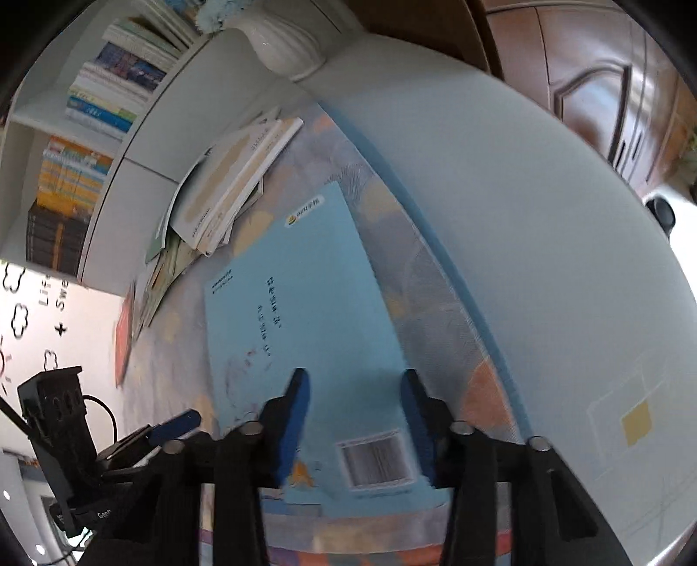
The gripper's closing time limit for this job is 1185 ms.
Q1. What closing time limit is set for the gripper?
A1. The closing time limit is 1185 ms.

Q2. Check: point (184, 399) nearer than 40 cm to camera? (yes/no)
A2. yes

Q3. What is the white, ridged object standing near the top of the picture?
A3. It looks like a white vase.

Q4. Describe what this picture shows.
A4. A black gripper with two blue-padded fingers reaches over a light blue book lying on a patterned mat on a table, with more books and a shelf behind it.

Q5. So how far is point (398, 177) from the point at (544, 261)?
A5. around 11.1 cm

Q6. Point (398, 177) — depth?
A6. around 17.1 cm

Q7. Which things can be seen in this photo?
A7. A light blue book, a pile of other books, shelves of books, a white vase, a table with a patterned mat, a brown wooden door or cabinet, and black gripper parts are in view.

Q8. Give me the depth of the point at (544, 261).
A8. around 11.6 cm

